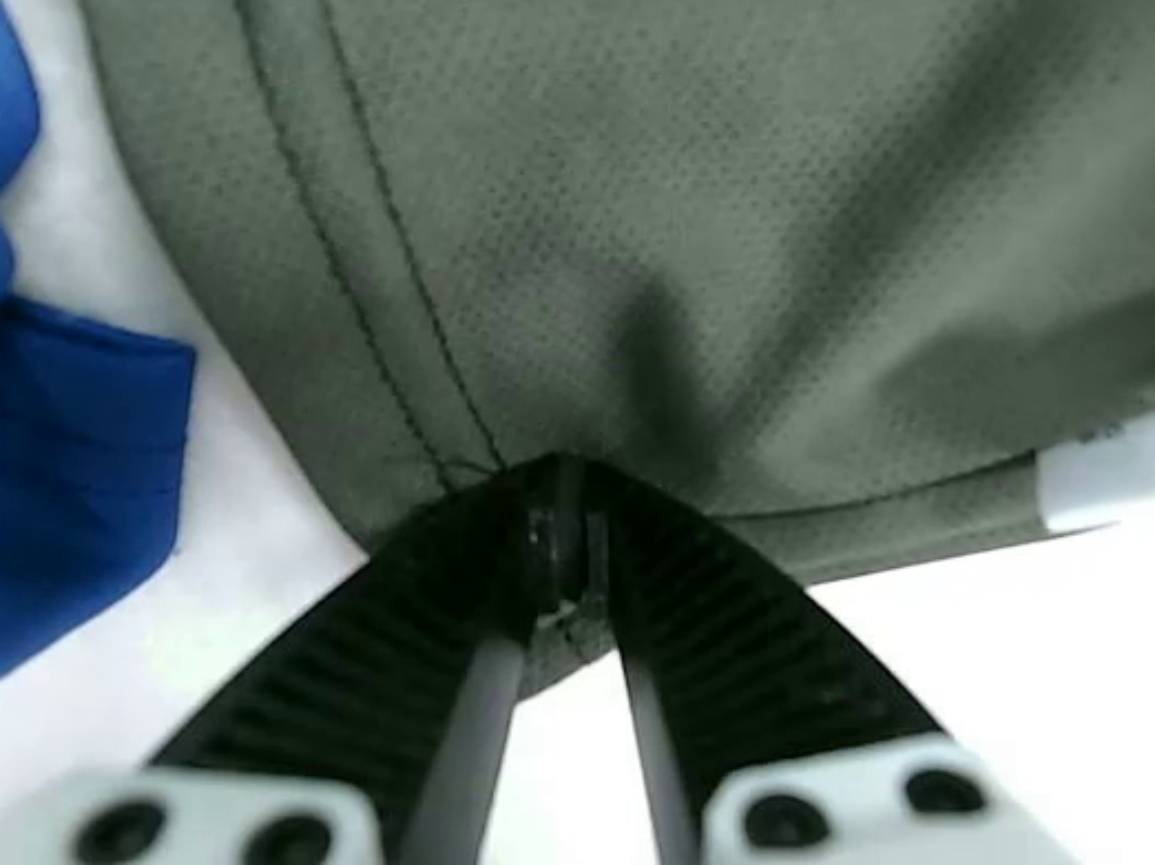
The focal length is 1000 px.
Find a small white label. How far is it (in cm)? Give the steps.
Pixel: (1145, 465)
Edge pixels: (1113, 426), (1130, 517)
Apparent span = √((1130 − 1113)² + (517 − 426)²) = 93 px
True span ≈ 1.4 cm
Depth = focal length × true span ÷ apparent span = 1000 × 1.4 ÷ 93 = 15.1 cm
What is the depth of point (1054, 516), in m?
0.15
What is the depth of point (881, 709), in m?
0.09
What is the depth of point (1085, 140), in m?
0.12
